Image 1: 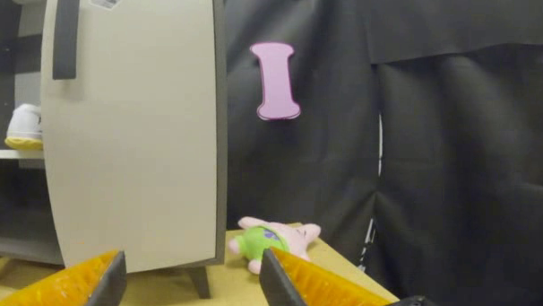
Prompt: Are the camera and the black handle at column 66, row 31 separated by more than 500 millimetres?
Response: no

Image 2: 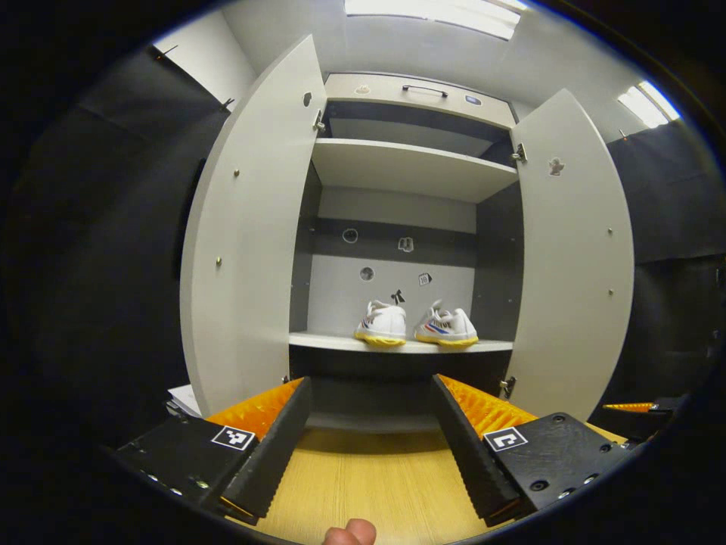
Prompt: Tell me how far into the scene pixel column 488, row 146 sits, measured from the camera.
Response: approximately 545 millimetres

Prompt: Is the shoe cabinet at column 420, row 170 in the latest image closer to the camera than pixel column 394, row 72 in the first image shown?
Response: yes

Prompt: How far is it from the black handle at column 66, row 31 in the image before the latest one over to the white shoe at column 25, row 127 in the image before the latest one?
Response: approximately 184 millimetres

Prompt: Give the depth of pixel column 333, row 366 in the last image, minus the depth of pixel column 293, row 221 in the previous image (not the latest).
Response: -465 millimetres

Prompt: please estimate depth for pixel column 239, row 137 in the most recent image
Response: approximately 175 millimetres

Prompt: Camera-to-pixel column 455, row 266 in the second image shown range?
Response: approximately 665 millimetres

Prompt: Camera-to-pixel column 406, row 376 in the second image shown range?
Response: approximately 616 millimetres

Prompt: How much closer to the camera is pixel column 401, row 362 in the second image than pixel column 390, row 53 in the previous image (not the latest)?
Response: 385 millimetres

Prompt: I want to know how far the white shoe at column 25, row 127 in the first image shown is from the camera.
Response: approximately 306 millimetres

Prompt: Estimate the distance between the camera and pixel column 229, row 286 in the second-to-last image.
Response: approximately 531 millimetres

